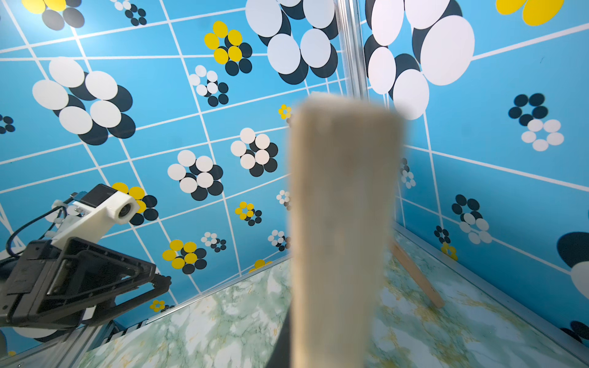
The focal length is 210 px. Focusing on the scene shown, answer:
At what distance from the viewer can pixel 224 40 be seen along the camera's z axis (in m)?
0.42

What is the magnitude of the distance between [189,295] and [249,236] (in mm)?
203

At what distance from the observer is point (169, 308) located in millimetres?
497

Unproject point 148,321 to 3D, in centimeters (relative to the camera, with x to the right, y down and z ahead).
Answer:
(-36.5, 30.4, 47.4)

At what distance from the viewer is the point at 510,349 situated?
26.2cm

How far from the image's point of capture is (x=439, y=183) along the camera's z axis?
0.40m

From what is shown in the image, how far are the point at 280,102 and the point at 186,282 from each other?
474 mm

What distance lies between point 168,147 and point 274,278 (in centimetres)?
35.3

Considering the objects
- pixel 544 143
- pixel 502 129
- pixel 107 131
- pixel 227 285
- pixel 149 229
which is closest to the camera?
pixel 544 143

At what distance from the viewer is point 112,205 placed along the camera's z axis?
0.848 ft

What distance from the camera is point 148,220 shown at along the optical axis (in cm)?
45.3

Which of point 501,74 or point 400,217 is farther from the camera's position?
point 400,217

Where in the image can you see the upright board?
(344, 206)

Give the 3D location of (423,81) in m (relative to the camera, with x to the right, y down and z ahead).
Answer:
(0.210, -0.165, 0.370)

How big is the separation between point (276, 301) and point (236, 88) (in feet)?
1.40

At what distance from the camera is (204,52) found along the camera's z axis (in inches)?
16.33

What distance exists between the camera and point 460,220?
15.09 inches

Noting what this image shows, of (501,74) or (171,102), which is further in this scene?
(171,102)
